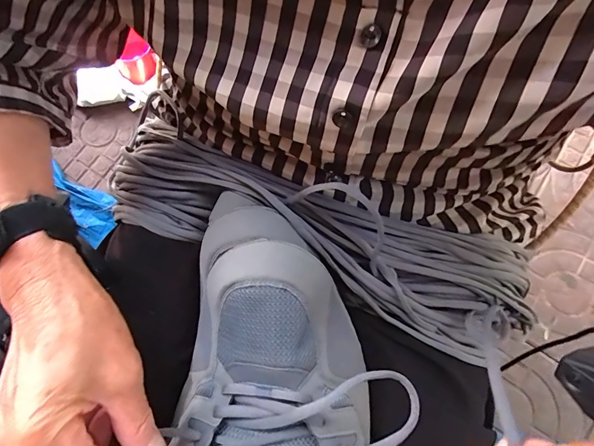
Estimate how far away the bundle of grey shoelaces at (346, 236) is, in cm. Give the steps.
Endpoints: (124, 148), (533, 327)
Physical size ≈ 36.4 cm
Size in the image = √((533 - 124)² + (327 - 148)²) = 446 px
Focal length ≈ 360 px
Depth = focal length · physical size / size in the image = 360 · 36.4 / 446 = 29.4 cm
